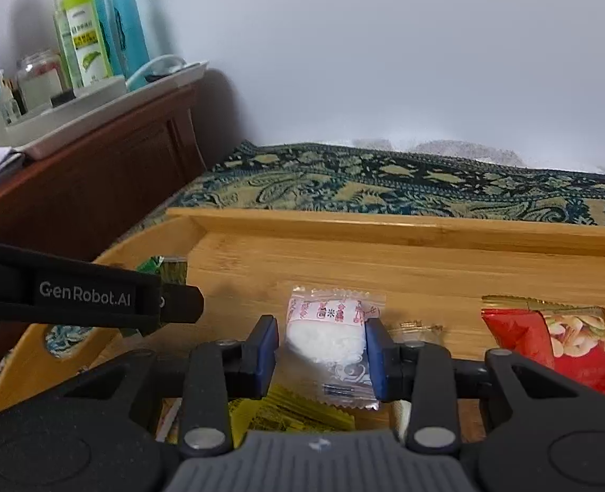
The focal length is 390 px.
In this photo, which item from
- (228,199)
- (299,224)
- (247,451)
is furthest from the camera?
(228,199)

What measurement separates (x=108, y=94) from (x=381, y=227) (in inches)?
13.13

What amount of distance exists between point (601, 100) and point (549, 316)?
347 mm

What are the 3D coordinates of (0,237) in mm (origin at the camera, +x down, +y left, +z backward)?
(-4, 274, -280)

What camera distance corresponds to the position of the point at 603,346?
0.374ft

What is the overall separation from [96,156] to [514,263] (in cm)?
39.0

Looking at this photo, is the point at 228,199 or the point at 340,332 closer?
the point at 340,332

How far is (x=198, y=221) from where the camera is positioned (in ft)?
1.02

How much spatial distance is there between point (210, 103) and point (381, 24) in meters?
0.29

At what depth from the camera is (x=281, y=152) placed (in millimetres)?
471

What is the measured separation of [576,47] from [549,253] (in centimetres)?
26.9

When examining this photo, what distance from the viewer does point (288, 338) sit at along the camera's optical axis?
141 mm

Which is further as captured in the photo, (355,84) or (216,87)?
(216,87)

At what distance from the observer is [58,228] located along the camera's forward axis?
0.34m

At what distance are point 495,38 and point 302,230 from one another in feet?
0.99

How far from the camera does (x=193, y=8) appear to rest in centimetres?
48.0

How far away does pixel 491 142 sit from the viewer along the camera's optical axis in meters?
0.41

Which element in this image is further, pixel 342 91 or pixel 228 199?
pixel 342 91

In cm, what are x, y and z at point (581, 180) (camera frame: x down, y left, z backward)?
(-6.3, -27.5, -31.4)

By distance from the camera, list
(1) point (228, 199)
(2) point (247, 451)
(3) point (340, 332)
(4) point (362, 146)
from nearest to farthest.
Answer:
(2) point (247, 451)
(3) point (340, 332)
(1) point (228, 199)
(4) point (362, 146)

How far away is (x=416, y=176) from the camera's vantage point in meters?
0.35

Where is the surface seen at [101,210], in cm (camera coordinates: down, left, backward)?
(-3.7, 22.1, -39.1)

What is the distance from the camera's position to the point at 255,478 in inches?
1.93
